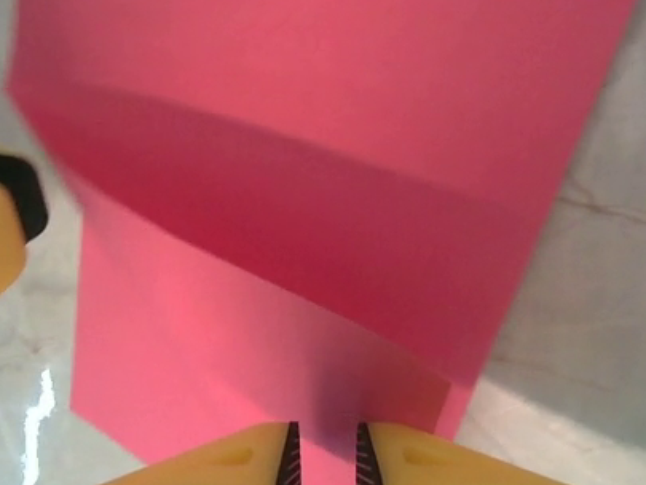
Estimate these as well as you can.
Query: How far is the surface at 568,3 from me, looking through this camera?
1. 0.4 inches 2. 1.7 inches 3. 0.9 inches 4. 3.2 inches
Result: 4.
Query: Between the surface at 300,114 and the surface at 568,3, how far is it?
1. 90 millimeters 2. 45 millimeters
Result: 2.
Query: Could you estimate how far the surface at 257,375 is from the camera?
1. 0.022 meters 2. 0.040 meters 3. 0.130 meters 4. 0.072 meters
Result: 3.
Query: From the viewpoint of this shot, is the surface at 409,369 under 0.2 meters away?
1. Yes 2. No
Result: 1.
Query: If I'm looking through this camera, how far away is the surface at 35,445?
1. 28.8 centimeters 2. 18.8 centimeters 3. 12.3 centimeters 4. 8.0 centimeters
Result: 2.
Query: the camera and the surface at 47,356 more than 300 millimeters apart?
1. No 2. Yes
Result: 1.
